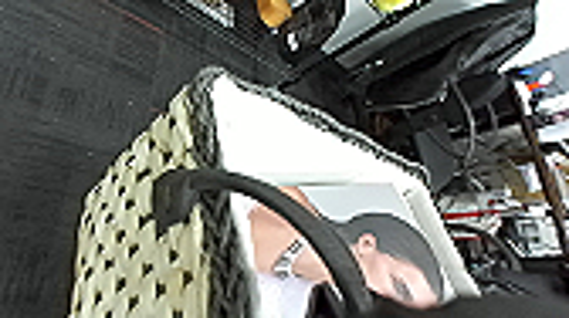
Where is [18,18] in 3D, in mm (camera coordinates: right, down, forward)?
(-623, -355, 717)

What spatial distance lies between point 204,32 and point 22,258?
0.92 metres

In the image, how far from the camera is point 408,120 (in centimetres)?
112.1

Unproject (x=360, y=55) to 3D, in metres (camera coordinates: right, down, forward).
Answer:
(0.427, -0.598, 1.618)

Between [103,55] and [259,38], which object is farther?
[259,38]

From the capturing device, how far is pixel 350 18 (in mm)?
1437

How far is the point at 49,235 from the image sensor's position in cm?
66.3

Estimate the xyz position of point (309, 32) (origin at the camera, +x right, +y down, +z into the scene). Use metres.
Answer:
(0.099, -0.459, 1.025)

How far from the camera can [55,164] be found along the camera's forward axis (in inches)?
27.91

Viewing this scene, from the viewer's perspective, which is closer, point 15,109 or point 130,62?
point 15,109

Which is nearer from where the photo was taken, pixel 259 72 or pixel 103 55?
pixel 103 55

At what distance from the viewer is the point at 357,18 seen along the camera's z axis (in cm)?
143.1

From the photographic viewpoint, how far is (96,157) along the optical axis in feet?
2.54

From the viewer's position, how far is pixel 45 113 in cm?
71.6

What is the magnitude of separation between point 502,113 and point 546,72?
444 millimetres

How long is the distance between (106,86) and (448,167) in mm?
1396

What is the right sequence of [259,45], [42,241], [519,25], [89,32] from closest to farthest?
[42,241]
[89,32]
[519,25]
[259,45]

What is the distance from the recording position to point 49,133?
71.2 centimetres

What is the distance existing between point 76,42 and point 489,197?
244.2 centimetres

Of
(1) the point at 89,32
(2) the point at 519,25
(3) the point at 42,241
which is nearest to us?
(3) the point at 42,241

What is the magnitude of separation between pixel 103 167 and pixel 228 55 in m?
0.67

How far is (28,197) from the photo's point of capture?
65.7cm

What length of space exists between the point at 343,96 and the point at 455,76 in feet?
2.49
